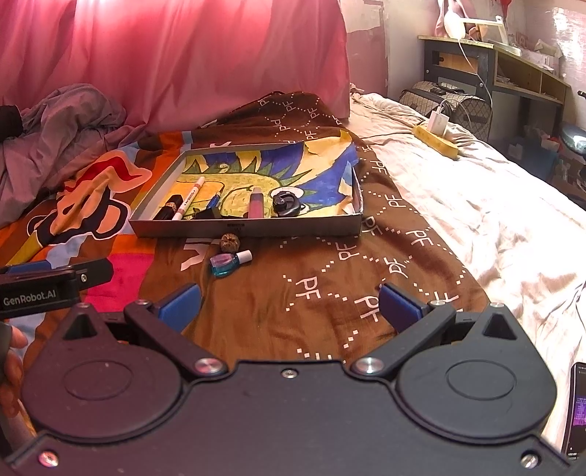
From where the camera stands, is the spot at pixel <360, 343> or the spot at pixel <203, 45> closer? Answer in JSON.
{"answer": "spot at pixel <360, 343>"}

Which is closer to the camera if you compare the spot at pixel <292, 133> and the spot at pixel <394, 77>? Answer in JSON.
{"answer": "spot at pixel <292, 133>"}

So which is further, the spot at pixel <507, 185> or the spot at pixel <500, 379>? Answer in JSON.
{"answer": "spot at pixel <507, 185>"}

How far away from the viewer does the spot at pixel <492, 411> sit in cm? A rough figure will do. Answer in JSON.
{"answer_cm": 3}

